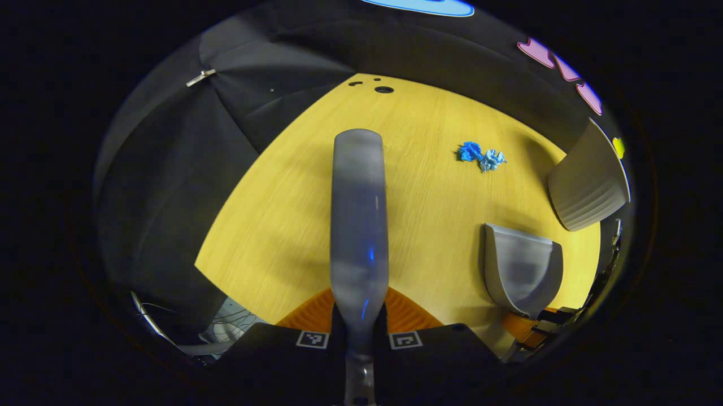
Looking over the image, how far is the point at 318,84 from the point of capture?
0.497 m

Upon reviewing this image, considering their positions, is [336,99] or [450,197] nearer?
[450,197]

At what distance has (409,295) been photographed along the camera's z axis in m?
0.202

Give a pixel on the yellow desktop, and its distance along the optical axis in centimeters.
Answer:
[282,225], 24.6 centimeters

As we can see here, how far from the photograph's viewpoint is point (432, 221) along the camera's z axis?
0.243 metres

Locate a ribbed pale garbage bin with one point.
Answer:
(587, 189)

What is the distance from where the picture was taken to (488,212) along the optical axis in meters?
0.245

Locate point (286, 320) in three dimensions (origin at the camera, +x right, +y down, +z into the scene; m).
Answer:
(-0.044, 0.077, 0.080)

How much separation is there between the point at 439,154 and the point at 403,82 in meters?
0.353

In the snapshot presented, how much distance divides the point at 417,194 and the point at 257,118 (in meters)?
0.593

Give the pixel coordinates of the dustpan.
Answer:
[522,270]

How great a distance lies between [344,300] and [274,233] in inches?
7.37

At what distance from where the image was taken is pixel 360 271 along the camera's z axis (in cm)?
10.2

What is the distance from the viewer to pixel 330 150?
30.2 cm

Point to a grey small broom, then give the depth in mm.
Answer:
[358,225], 110 mm

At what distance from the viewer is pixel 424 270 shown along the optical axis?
215mm

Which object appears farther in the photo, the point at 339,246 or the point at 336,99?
the point at 336,99

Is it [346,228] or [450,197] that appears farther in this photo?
[450,197]

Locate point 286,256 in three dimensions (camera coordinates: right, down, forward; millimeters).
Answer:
(-104, 78, 227)

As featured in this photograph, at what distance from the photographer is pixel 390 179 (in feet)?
0.899

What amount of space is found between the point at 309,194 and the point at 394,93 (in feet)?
1.253
